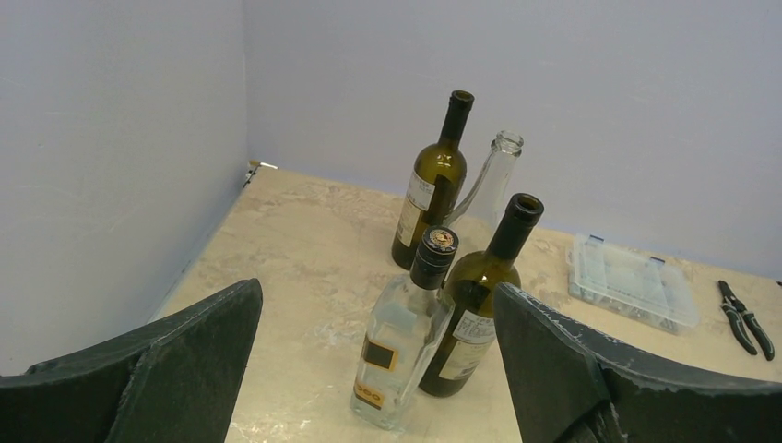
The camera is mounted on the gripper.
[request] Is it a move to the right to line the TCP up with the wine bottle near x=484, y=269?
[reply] Yep
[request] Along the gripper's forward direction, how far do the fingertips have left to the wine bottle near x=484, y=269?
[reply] 14.3 centimeters along the approach axis.
